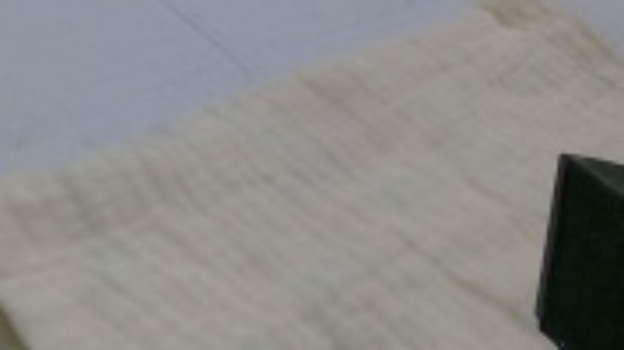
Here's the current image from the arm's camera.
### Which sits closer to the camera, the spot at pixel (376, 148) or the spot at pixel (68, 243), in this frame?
The spot at pixel (68, 243)

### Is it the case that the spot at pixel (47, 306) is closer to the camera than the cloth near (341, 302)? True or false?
True

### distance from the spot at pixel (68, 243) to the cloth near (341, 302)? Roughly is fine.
7 cm

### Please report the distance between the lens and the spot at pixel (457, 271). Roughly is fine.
23 cm

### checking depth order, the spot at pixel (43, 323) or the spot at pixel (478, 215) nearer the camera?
The spot at pixel (43, 323)

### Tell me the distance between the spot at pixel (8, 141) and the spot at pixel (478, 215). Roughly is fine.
15 cm

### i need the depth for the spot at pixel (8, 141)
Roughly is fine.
21 cm

